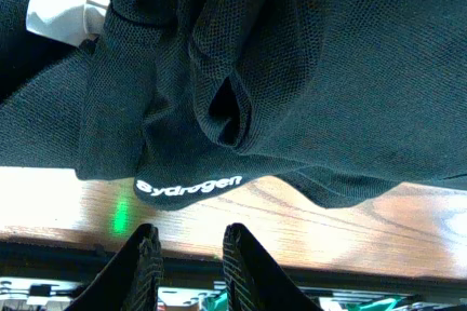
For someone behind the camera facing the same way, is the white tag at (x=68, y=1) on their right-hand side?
No
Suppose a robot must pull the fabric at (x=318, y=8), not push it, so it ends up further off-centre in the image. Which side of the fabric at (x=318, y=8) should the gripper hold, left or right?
Right
